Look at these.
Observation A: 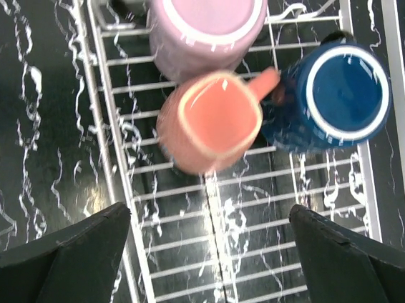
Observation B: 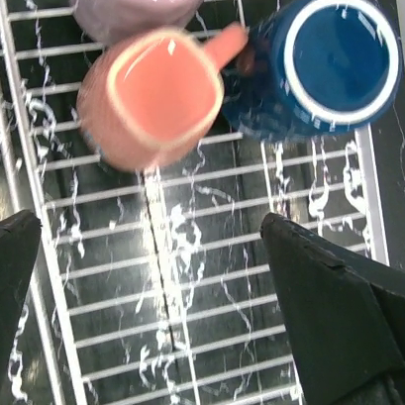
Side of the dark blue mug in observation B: right.
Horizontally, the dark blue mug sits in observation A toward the right.
